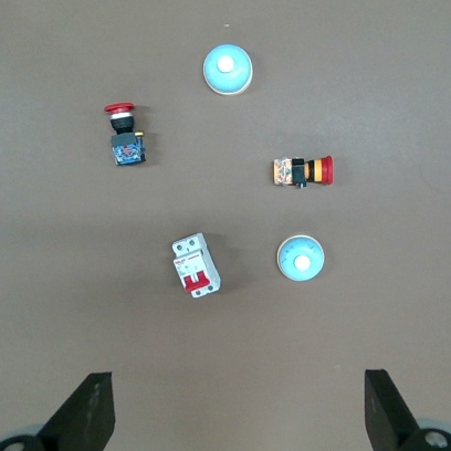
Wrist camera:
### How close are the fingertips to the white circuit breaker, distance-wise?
It's 14.9 in.

